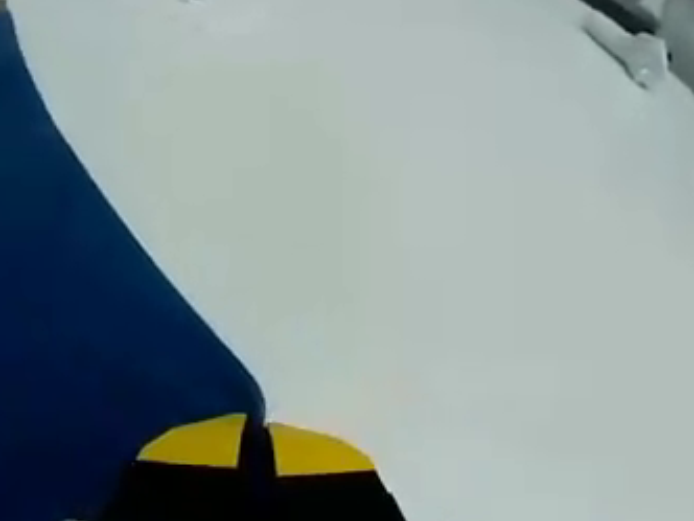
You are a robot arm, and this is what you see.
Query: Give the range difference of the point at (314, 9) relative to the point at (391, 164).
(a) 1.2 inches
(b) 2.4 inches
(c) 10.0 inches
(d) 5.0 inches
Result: (b) 2.4 inches
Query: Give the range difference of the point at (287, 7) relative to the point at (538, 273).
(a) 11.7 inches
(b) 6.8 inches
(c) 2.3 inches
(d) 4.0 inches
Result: (c) 2.3 inches
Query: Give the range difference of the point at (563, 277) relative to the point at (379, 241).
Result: 1.1 inches.
